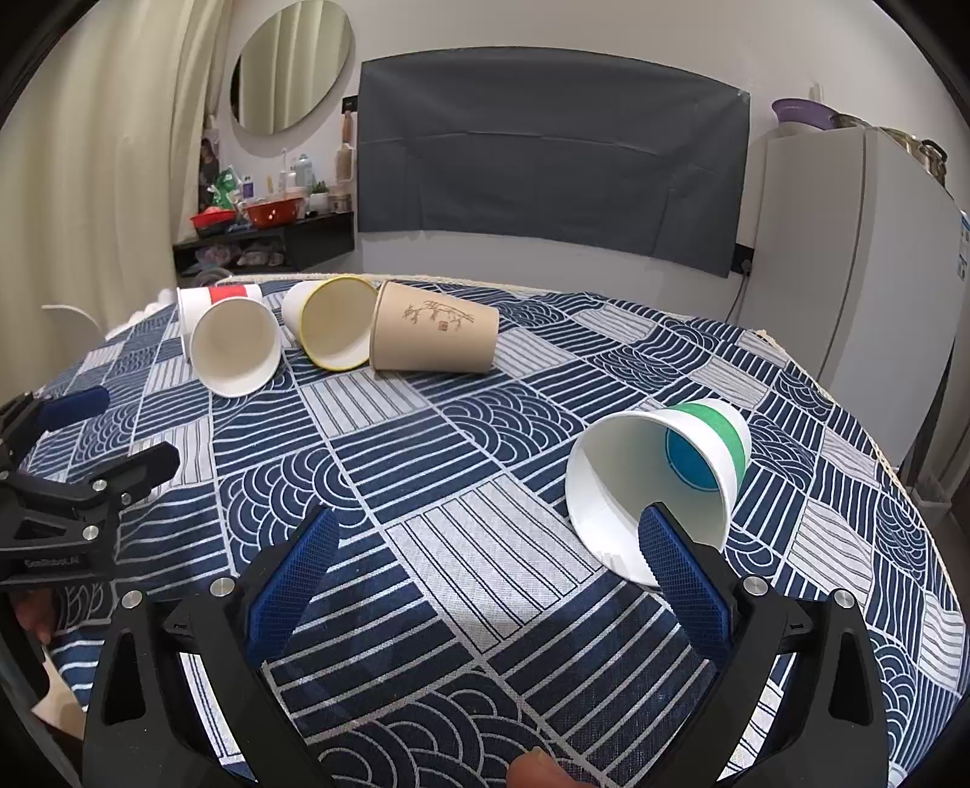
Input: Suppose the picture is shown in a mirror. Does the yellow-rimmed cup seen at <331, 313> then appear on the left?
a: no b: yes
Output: a
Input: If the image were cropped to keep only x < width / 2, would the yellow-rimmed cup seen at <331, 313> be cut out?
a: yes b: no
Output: b
